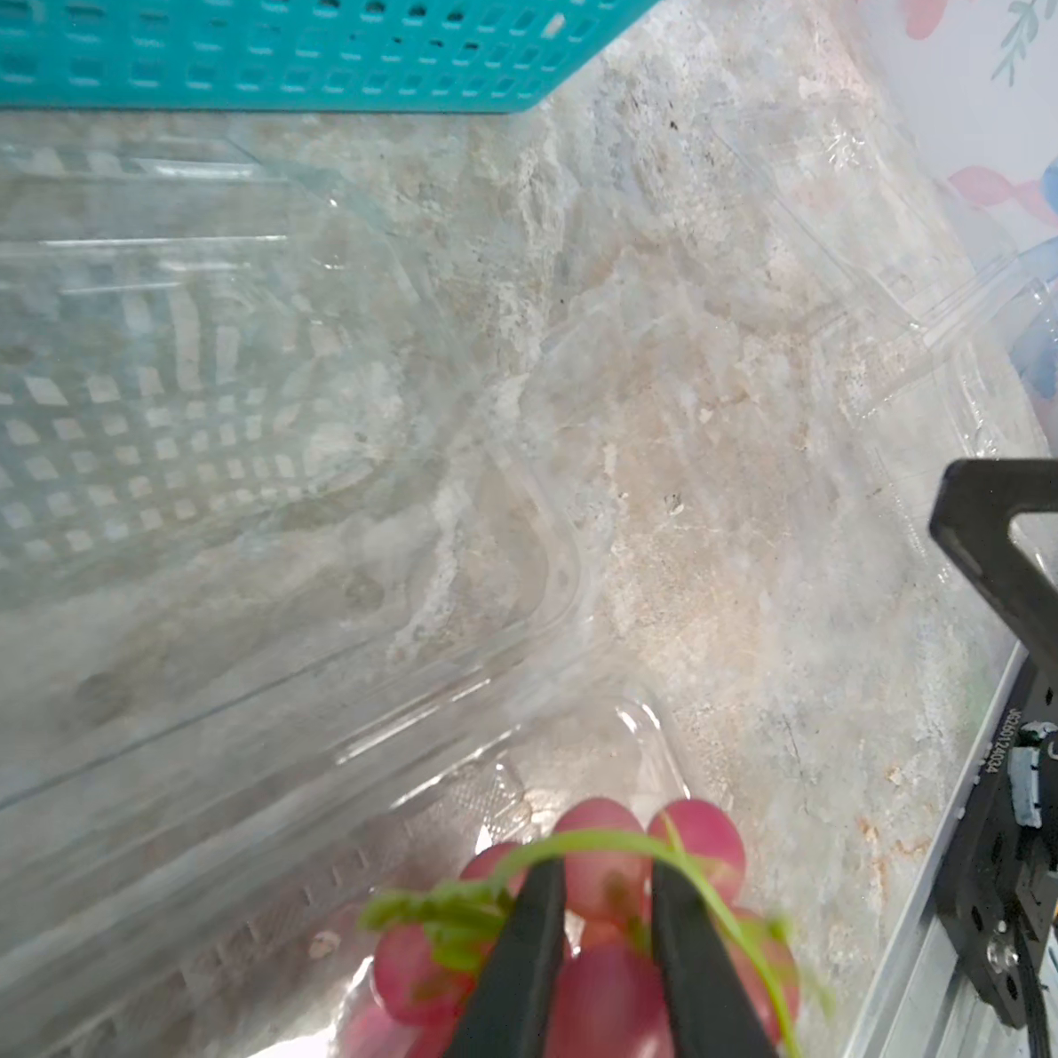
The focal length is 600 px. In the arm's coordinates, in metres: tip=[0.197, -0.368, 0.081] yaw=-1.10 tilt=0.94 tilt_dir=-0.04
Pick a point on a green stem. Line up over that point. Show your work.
Green stem: pixel (600, 838)
Where the gripper would land: (611, 874)
Error right in the image: about -0.001 m
Error up in the image: about 0.005 m
Image right, in the arm's axes = (cos(yaw), sin(yaw)) = (cos(-1.10), sin(-1.10)) = (0.454, -0.891)
Image up, in the arm's axes = (-sin(yaw), cos(yaw)) = (0.891, 0.454)
Move = error right * image right + error up * image up = -0.001 * (0.454, -0.891) + 0.005 * (0.891, 0.454) = (0.004, 0.003) m
Target = tip + move = (0.197, -0.368) + (0.004, 0.003) = (0.201, -0.365) m
Distance to move = sqrt(0.004^2 + 0.003^2) = 0.005 m
Lined up before moving (within 0.02 m)? 0.005 < 0.02, so yes
